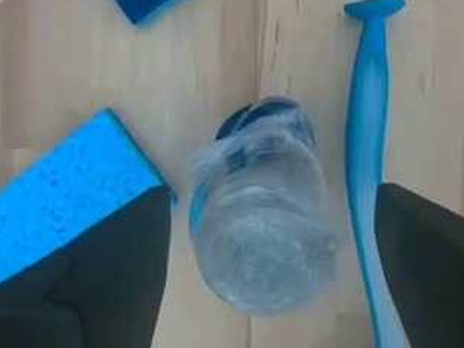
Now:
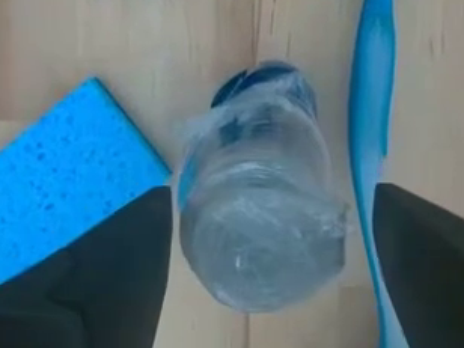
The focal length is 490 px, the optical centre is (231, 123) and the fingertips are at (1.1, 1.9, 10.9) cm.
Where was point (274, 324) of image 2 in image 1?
[276, 331]
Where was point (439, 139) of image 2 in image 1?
[430, 170]
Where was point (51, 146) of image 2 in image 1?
[65, 174]
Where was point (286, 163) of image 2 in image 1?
[289, 186]
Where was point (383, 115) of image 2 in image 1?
[378, 148]
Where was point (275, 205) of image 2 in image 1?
[279, 222]
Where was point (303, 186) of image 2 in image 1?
[303, 206]
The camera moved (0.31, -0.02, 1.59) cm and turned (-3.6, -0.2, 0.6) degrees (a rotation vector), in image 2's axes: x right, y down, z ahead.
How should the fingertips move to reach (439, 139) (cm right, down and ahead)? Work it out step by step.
In image 1: (430, 170)
Lens distortion: small
Without the rotation = (430, 170) rotated by (3.6, 0.2, -0.6) degrees = (432, 137)
Disparity in x = 432 - 439 = -7 px, too small to triangulate
Depth ≈ 24.5 cm
Right of the camera = (x - centre x) * depth / focal length = (439 - 231) * 24.5 / 490 = 10.4 cm
Down from the camera = (y - centre y) * depth / focal length = (139 - 123) * 24.5 / 490 = 0.8 cm
From the fingertips = (right, down, depth) - fingertips = (10.4, 0.8, 24.5) - (1.1, 1.9, 10.9) = (9.3, -1.1, 13.6) cm
Between the fingers? no
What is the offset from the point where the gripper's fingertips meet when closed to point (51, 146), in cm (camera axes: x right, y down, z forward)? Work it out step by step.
In image 1: (65, 174)
Lens distortion: small
Without the rotation = (65, 174) rotated by (3.6, 0.2, -0.6) degrees = (68, 145)
Disparity in x = 68 - 51 = 17 px
Pixels from centre = 68 - 231 = -163 px
Depth = (focal length * move right - pixels from centre * move ahead) / disparity = (490 * 0.31 - (-163) * 1.59) / 17 = (151.9 - (-259.17)) / 17 = 411.07 / 17 = 24.2 cm
Right of the camera = (x - centre x) * depth / focal length = (51 - 231) * 24.2 / 490 = -8.9 cm
Down from the camera = (y - centre y) * depth / focal length = (146 - 123) * 24.2 / 490 = 1.1 cm
From the fingertips = (right, down, depth) - fingertips = (-8.9, 1.1, 24.2) - (1.1, 1.9, 10.9) = (-10.0, -0.8, 13.3) cm
Between the fingers? no
